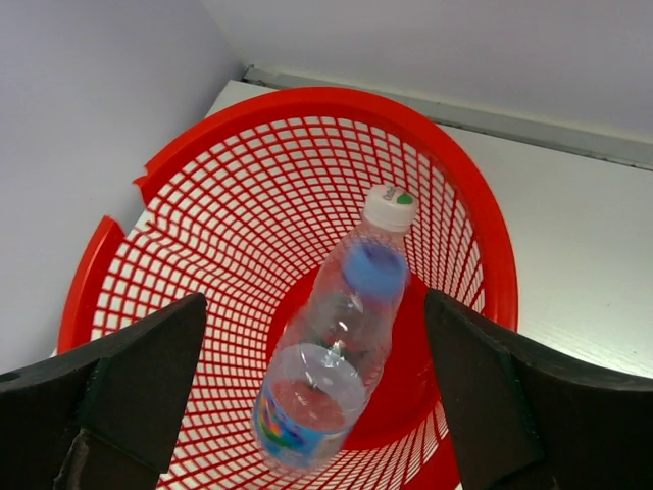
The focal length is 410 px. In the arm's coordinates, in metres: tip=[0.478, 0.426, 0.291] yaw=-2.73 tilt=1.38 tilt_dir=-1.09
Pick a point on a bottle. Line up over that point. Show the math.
Bottle: pixel (324, 370)
Going straight down, the gripper lands at: (374, 356)
Offset right in the image ≈ -0.025 m
Offset up in the image ≈ -0.008 m
Image right, in the arm's axes = (cos(yaw), sin(yaw)) = (cos(-2.73), sin(-2.73)) = (-0.916, -0.400)
Image up, in the arm's axes = (-sin(yaw), cos(yaw)) = (0.400, -0.916)
Move = offset right × image right + offset up × image up = -0.025 × (-0.916, -0.400) + (-0.008) × (0.400, -0.916) = (0.020, 0.017) m
Target = tip + move = (0.478, 0.426) + (0.020, 0.017) = (0.498, 0.443) m
Length of the move = √(0.020² + 0.017²) = 0.026 m
Lined up before the move (within 0.02 m)? 0.026 ≥ 0.02, so no
